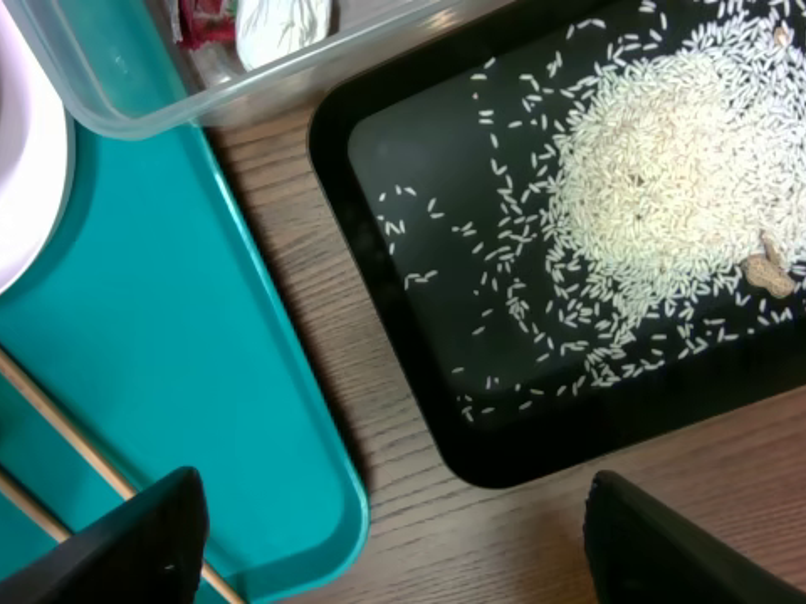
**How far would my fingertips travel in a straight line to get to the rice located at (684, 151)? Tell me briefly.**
0.221 metres, roughly.

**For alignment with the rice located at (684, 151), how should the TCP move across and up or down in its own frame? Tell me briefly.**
Go 0.129 metres right and 0.031 metres up.

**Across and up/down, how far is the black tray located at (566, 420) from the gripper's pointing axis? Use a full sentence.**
It's 0.085 metres right and 0.095 metres down in the gripper's frame.

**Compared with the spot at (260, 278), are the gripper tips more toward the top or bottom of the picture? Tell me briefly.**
The gripper tips are nearer the bottom of the picture than the spot at (260, 278).

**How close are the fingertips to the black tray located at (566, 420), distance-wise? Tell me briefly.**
Something like 0.196 metres.

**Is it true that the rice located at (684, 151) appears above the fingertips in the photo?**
Yes.

